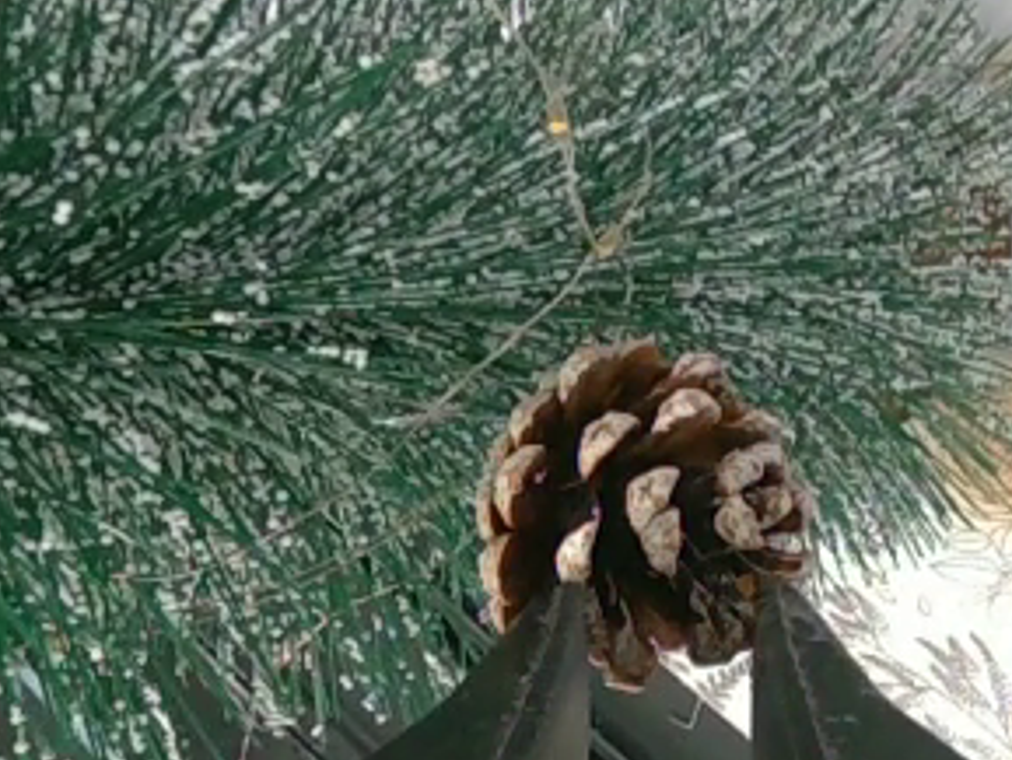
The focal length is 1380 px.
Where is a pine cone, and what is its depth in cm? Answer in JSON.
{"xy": [639, 485], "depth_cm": 13.9}
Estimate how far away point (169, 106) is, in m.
0.136
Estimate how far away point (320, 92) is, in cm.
14.8
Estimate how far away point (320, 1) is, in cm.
14.8
